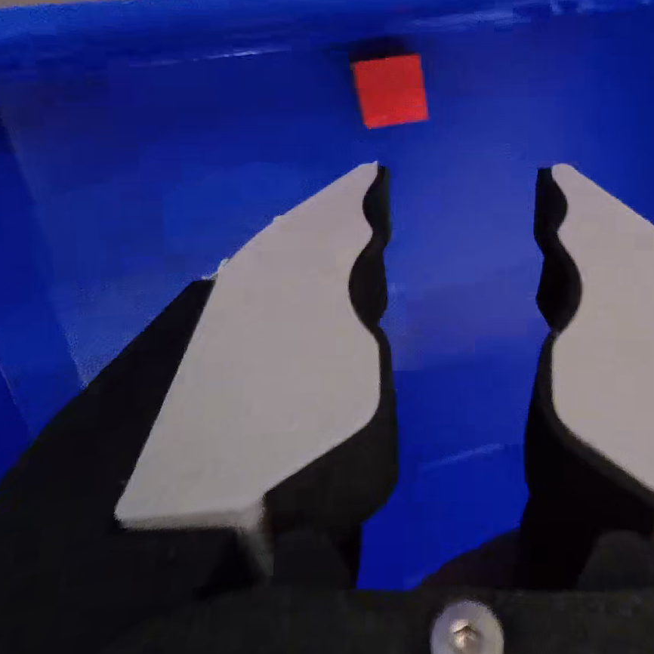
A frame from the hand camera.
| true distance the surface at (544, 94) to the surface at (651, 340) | 159 mm. |
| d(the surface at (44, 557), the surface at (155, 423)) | 16 mm. |
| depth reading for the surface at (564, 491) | 71 mm. |
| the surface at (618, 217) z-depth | 97 mm. |
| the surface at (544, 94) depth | 203 mm. |
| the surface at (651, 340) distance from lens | 76 mm. |
